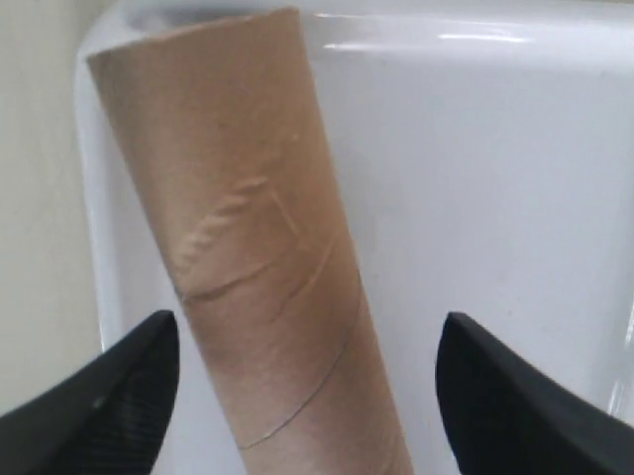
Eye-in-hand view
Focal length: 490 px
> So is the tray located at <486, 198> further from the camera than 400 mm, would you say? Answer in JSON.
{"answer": false}
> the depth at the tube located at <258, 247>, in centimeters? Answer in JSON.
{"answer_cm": 10.9}
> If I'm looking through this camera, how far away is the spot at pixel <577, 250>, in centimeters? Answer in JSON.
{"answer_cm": 18.1}
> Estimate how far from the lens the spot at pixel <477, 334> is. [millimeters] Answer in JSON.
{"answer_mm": 104}
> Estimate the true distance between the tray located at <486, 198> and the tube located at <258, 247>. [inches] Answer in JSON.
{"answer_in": 3.8}
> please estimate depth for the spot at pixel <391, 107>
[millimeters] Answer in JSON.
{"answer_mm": 157}
